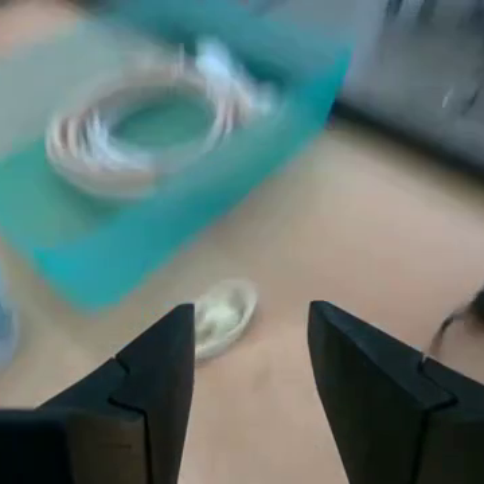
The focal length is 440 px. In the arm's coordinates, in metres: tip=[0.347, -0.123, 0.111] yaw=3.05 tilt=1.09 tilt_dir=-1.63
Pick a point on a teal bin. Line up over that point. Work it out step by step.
Teal bin: pixel (93, 242)
Where the gripper would land: (245, 458)
Error right in the picture ~ -0.066 m
Error up in the picture ~ 0.075 m
Picture right, in the arm's axes = (cos(yaw), sin(yaw)) = (cos(3.05), sin(3.05)) = (-0.996, 0.091)
Picture up, in the arm's axes = (-sin(yaw), cos(yaw)) = (-0.091, -0.996)
Move = error right * picture right + error up * picture up = -0.066 * (-0.996, 0.091) + 0.075 * (-0.091, -0.996) = (0.059, -0.081) m
Target = tip + move = (0.347, -0.123) + (0.059, -0.081) = (0.406, -0.204) m
Length of the move = sqrt(0.059**2 + (-0.081)**2) = 0.100 m
Lined up before moving (within 0.02 m)? 0.100 >= 0.02, so no
